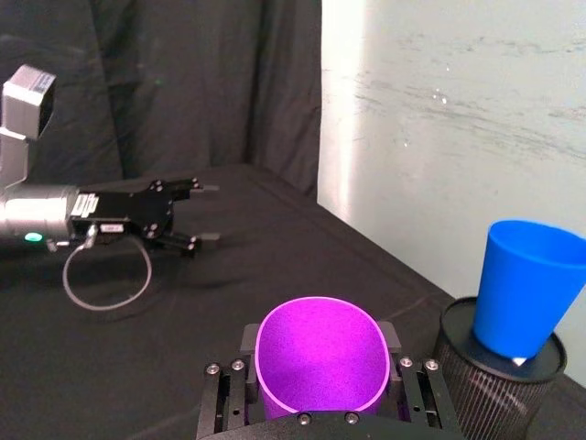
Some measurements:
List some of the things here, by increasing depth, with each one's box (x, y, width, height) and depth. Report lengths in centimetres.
1. blue cup: [473, 220, 113, 138]; 21.4 cm
2. black mesh pencil holder: [434, 298, 133, 142]; 24.5 cm

